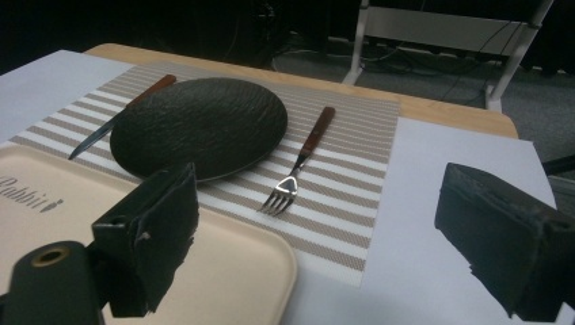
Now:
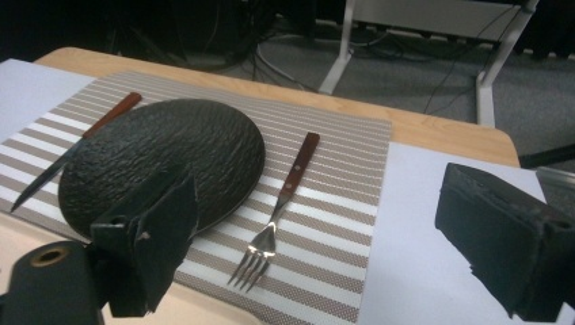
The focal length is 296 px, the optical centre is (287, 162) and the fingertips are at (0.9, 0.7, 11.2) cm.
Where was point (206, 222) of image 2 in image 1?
[237, 167]
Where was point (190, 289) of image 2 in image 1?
[223, 215]
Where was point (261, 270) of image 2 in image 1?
[283, 207]
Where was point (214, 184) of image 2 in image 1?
[243, 143]
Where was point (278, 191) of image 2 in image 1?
[298, 151]
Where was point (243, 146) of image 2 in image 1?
[268, 115]
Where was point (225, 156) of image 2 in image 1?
[252, 122]
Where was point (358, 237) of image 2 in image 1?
[370, 186]
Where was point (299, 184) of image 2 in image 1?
[317, 146]
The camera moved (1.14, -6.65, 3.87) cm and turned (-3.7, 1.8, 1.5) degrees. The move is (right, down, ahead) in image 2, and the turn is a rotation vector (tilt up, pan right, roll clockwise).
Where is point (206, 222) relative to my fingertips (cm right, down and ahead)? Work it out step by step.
In image 1: (237, 167)
Lens distortion: small
Corrected for the turn = (237, 167) rotated by (3.7, -1.8, -1.5) degrees = (227, 149)
Parallax in y = 149 - 222 = -73 px
Pixels from centre = 149 - 162 = -13 px
Depth = (focal length * move down - pixels from centre * move ahead) / parallax = (296 * (-6.65) - (-13) * 3.87) / (-73) = (-1968.4 - (-50.31)) / (-73) = -1918.09 / (-73) = 26.3 cm
Right of the camera = (x - centre x) * depth / focal length = (206 - 287) * 26.3 / 296 = -7.2 cm
Down from the camera = (y - centre y) * depth / focal length = (222 - 162) * 26.3 / 296 = 5.3 cm
From the fingertips = (right, down, depth) - fingertips = (-7.2, 5.3, 26.3) - (0.9, 0.7, 11.2) = (-8.1, 4.6, 15.1) cm
Between the fingers? no
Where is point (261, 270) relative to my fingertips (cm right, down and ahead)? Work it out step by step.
In image 1: (283, 207)
Lens distortion: small
Corrected for the turn = (283, 207) rotated by (3.7, -1.8, -1.5) degrees = (275, 188)
Parallax in y = 188 - 270 = -82 px
Pixels from centre = 188 - 162 = 26 px
Depth = (focal length * move down - pixels from centre * move ahead) / parallax = (296 * (-6.65) - 26 * 3.87) / (-82) = (-1968.4 - 100.62) / (-82) = -2069.02 / (-82) = 25.2 cm
Right of the camera = (x - centre x) * depth / focal length = (261 - 287) * 25.2 / 296 = -2.2 cm
Down from the camera = (y - centre y) * depth / focal length = (270 - 162) * 25.2 / 296 = 9.2 cm
From the fingertips = (right, down, depth) - fingertips = (-2.2, 9.2, 25.2) - (0.9, 0.7, 11.2) = (-3.1, 8.5, 14.0) cm
Between the fingers? no
